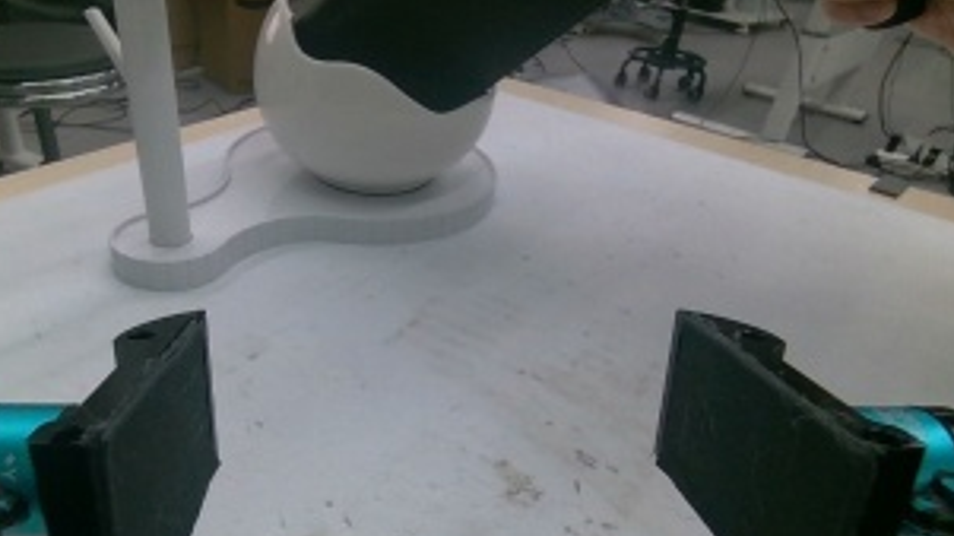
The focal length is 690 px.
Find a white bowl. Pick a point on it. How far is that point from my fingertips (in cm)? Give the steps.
Where the fingertips would meet: at (436, 394), depth ≈ 11.4 cm
White bowl: at (369, 141), depth ≈ 35.0 cm
Forward = object depth - fingertip depth = 35.0 - 11.4 = 23.6 cm
Right of the fingertips ≈ -1.4 cm
Down from the fingertips ≈ -11.3 cm
Straight-line distance = sqrt(forward^2 + right^2 + down^2) = sqrt(23.6^2 + (-1.4)^2 + (-11.3)^2) = 26.2 cm
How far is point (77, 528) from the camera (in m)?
0.074
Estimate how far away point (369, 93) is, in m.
0.332
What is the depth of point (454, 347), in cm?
30.4
